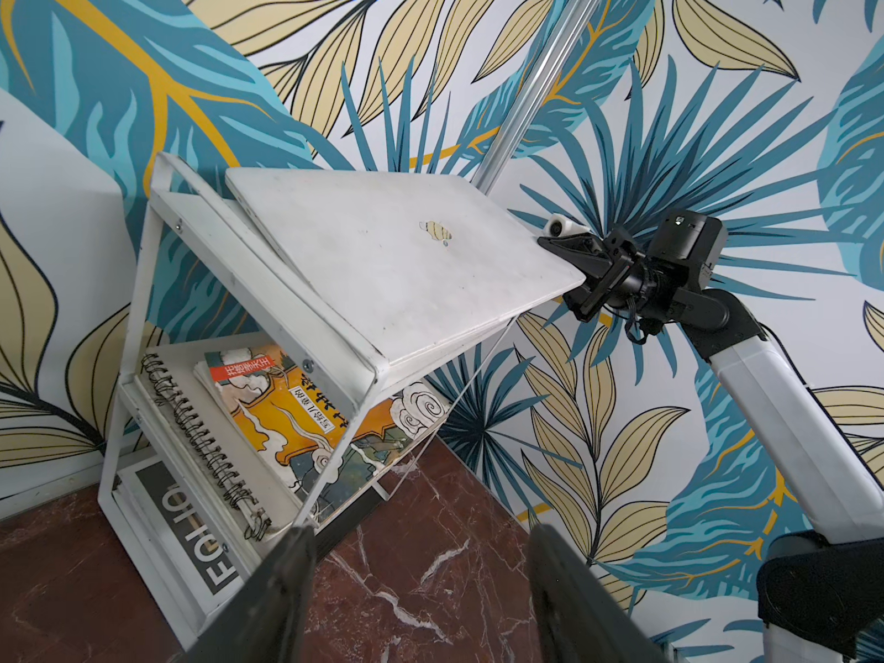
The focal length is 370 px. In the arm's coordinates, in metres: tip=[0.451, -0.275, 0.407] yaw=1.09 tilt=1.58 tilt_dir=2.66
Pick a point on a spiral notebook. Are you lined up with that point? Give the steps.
Spiral notebook: pixel (210, 436)
Where the gripper would land if lowered vertically: below the picture
Error right in the picture ≈ -0.090 m
Error up in the picture ≈ 0.168 m
Picture right, in the arm's axes = (cos(yaw), sin(yaw)) = (cos(1.09), sin(1.09)) = (0.462, 0.887)
Picture up, in the arm's axes = (-sin(yaw), cos(yaw)) = (-0.887, 0.462)
Move = error right · picture right + error up · picture up = -0.090 · (0.462, 0.887) + 0.168 · (-0.887, 0.462) = (-0.191, -0.002) m
New position = tip + move = (0.451, -0.275) + (-0.191, -0.002) = (0.260, -0.277) m
Distance to move = √((-0.191)² + (-0.002)²) = 0.191 m
Lined up (within 0.02 m)? 0.191 ≥ 0.02, so no
